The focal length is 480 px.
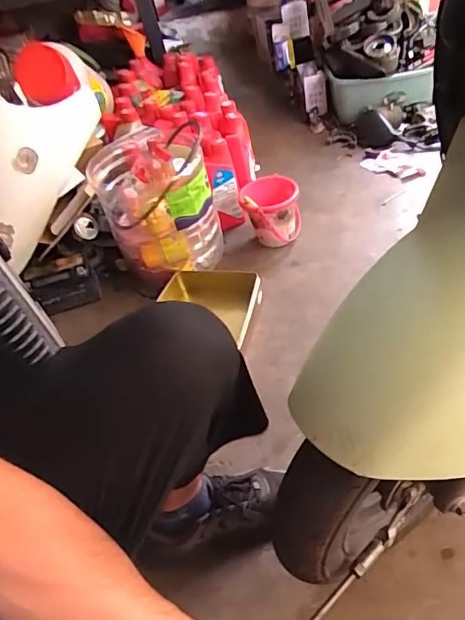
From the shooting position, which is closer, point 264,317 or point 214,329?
point 214,329

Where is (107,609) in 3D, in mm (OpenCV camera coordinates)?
(-95, 235, 368)

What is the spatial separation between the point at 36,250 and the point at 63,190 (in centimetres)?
15.9

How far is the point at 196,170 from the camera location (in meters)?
1.143

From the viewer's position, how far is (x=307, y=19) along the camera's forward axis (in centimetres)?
196.9

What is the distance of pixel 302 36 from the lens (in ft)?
6.684

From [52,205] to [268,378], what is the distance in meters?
0.655

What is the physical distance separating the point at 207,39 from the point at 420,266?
243.5cm

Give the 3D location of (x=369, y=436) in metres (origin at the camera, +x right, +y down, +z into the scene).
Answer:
(0.116, 0.106, 0.373)

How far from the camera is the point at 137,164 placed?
4.147 ft

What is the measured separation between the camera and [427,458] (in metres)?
0.360

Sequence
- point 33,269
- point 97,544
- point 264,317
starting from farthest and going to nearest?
point 33,269
point 264,317
point 97,544

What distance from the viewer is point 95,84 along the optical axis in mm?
1560

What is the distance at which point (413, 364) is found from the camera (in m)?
0.382

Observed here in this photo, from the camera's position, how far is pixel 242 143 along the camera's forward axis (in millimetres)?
1422

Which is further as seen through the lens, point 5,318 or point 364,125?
point 364,125

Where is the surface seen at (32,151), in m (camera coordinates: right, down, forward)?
(-0.413, -0.330, 1.186)

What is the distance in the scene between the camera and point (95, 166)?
1189 mm

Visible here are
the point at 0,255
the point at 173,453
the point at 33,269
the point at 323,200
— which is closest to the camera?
the point at 173,453

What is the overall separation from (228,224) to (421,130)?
0.758 m

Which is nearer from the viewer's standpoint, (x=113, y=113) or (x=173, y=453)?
(x=173, y=453)

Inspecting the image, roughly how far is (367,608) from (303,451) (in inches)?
13.75

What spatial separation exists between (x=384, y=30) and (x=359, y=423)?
162.8cm
